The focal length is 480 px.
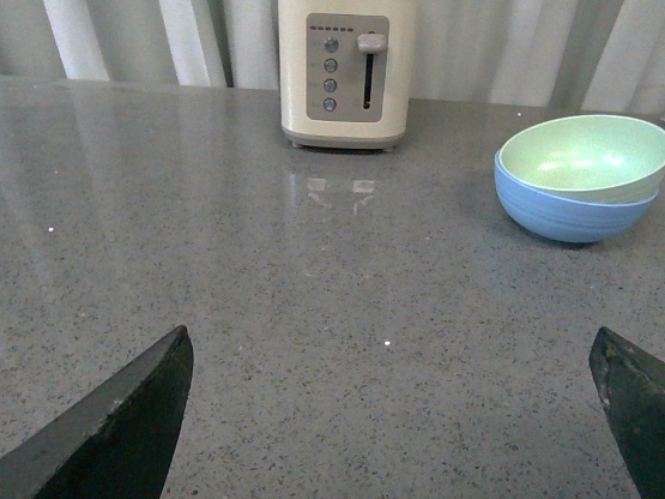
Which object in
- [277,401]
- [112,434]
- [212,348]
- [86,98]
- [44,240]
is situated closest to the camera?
[112,434]

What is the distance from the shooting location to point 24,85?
2.538ft

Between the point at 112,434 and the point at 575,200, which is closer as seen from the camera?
the point at 112,434

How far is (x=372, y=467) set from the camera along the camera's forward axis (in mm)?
235

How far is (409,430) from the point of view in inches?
9.96

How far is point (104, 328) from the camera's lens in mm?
312

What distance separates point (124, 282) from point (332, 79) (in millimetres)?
304

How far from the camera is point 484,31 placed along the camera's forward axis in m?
0.714

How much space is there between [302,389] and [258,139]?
399mm

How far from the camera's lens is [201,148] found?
1.891ft

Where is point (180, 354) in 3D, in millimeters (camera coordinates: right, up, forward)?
(-30, -20, 94)

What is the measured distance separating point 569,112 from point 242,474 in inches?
29.48

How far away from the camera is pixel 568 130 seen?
0.448 metres

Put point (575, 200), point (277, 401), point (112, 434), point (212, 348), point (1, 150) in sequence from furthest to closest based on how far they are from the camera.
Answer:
point (1, 150) → point (575, 200) → point (212, 348) → point (277, 401) → point (112, 434)

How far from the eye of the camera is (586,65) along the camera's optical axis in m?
0.745

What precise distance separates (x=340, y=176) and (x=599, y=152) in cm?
25.5

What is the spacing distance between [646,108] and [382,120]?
1.697 feet

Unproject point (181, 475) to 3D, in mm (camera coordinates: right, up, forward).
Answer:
(-72, -108, 229)

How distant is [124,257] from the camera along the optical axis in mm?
379

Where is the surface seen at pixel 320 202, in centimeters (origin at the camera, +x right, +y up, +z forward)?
(-1.1, 4.6, 46.7)

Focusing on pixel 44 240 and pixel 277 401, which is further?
pixel 44 240

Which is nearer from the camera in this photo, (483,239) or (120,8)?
(483,239)

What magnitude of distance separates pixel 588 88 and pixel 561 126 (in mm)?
389
